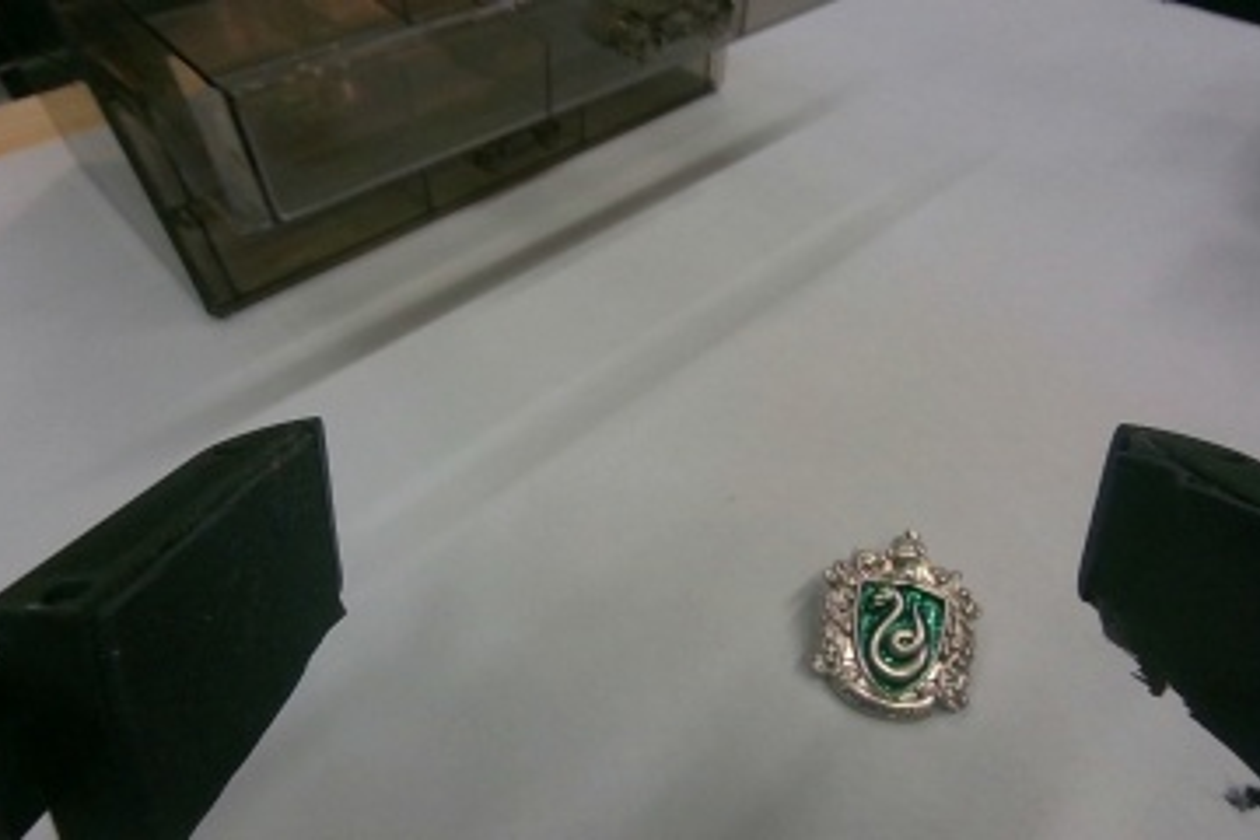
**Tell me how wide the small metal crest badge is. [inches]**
Approx. 1.3 inches.

